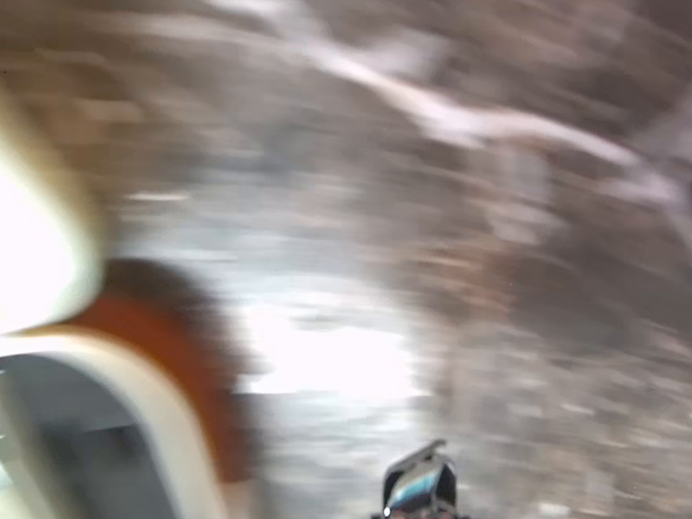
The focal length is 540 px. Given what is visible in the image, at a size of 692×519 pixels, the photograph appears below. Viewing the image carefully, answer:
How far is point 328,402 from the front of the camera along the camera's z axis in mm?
142

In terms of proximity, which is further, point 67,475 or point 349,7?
point 67,475

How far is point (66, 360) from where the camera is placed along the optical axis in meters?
0.131

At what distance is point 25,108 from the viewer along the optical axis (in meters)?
0.130

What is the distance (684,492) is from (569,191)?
83 mm

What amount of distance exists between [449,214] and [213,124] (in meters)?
0.056

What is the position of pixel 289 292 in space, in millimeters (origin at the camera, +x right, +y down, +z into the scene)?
(-13, 7, 134)

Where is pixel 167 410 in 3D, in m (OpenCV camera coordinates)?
(-0.040, 0.032, 0.132)

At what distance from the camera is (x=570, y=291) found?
0.121 m

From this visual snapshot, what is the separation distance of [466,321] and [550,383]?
0.026m

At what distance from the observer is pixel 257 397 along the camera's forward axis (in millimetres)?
146

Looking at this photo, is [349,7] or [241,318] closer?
[349,7]

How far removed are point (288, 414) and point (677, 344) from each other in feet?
0.323

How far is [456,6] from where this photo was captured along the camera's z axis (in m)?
0.106

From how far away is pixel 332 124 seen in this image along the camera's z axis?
119 mm

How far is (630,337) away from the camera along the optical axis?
122 millimetres

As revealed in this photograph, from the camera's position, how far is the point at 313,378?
0.141m

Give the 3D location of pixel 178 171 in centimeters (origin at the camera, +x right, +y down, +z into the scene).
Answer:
(-3.7, -1.9, 12.9)

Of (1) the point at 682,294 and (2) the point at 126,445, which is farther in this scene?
(2) the point at 126,445

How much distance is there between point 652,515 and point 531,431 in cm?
4.1
